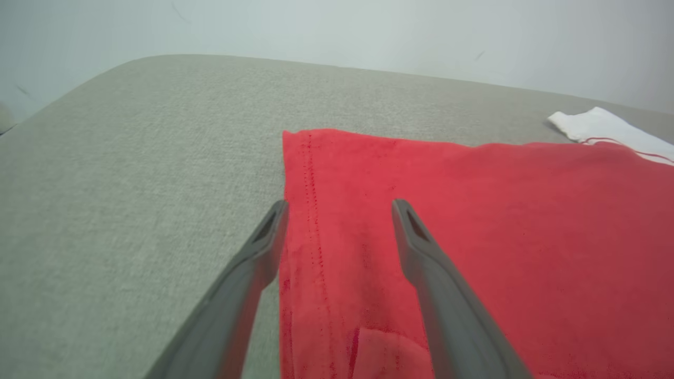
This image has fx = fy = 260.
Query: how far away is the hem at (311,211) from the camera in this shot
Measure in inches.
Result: It's about 6.3 inches away.
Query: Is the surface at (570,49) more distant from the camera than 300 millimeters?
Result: Yes.
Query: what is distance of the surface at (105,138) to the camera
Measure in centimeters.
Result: Its depth is about 20.2 centimeters.
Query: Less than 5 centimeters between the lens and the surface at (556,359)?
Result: No.
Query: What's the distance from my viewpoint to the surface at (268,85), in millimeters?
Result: Maybe 280 millimeters.
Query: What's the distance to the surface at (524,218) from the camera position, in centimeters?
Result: Close to 16.8 centimeters.
